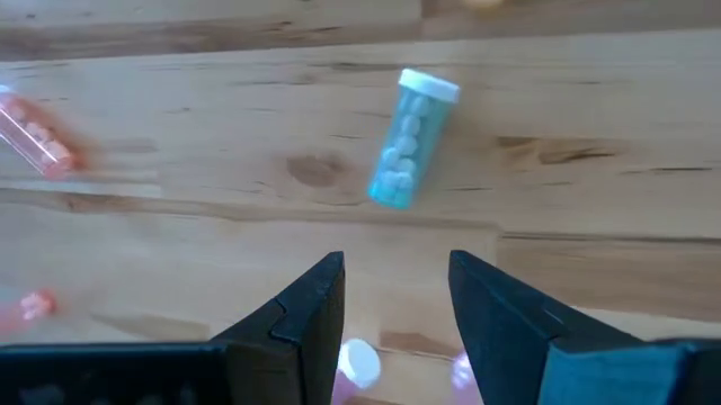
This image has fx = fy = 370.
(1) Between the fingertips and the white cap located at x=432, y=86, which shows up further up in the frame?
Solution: The white cap located at x=432, y=86.
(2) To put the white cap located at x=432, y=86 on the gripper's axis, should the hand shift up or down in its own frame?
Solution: Up.
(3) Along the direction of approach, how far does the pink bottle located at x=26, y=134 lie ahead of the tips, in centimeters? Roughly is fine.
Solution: 15 centimeters.
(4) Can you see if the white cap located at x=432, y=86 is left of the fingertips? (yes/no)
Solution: No.
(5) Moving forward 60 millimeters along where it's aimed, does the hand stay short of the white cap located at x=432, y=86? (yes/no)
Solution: Yes.
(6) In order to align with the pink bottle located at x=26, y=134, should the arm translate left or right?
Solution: Left.
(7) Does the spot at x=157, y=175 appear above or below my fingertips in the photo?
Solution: Above.
